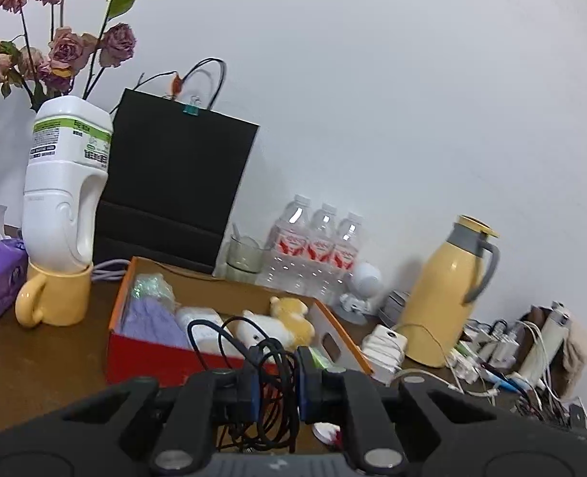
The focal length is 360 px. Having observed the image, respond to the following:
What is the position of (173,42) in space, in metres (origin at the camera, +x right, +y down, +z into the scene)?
(-0.231, -0.394, 0.607)

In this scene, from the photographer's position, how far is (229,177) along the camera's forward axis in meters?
0.60

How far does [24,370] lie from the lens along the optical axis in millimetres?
290

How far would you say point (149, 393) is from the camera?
3.19 inches

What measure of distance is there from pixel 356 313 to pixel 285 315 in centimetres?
29.8

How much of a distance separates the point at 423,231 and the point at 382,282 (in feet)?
0.59

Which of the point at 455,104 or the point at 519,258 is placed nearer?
the point at 455,104

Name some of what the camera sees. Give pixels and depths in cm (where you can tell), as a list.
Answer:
- tangled black cable (267, 377)
- black paper bag (176, 184): 58.9 cm
- red cardboard box (148, 353): 33.8 cm
- yellow mug (56, 300): 37.8 cm
- yellow thermos (449, 291): 65.7 cm

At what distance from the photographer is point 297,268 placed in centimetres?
75.4

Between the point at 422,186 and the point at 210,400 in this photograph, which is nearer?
the point at 210,400

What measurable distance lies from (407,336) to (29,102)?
3.061 feet

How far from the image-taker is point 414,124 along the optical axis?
770 mm

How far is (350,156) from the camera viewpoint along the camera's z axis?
29.87 inches

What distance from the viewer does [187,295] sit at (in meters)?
0.57

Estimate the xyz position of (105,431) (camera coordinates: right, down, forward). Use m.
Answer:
(-0.039, 0.039, 0.059)

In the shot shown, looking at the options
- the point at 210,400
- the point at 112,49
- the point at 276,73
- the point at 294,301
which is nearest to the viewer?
the point at 210,400

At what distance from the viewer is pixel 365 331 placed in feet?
2.51

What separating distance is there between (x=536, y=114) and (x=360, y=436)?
3.712 feet
